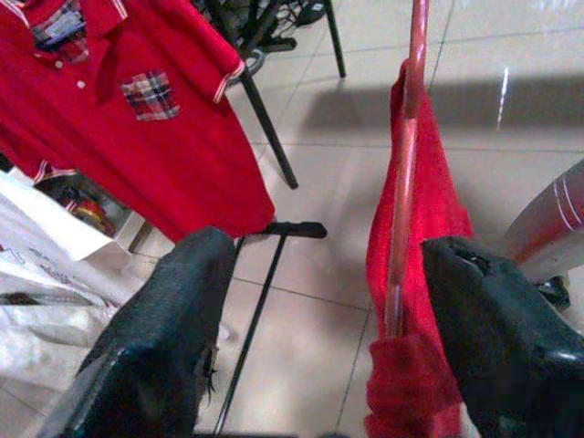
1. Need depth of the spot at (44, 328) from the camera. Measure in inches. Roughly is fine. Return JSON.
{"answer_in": 18}
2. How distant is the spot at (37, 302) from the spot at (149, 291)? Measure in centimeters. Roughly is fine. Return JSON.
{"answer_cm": 57}
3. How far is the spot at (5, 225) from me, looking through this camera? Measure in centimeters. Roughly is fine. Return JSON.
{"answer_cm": 42}
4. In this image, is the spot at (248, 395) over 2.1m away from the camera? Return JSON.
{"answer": false}
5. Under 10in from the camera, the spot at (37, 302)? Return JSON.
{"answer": false}
